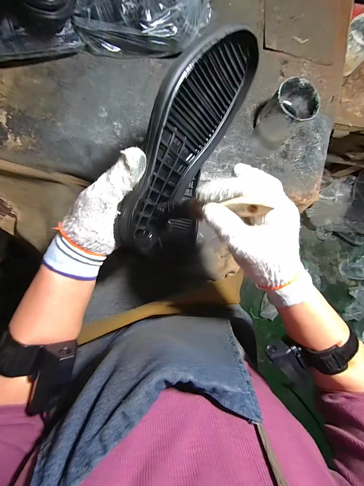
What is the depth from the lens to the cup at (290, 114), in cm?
41.5
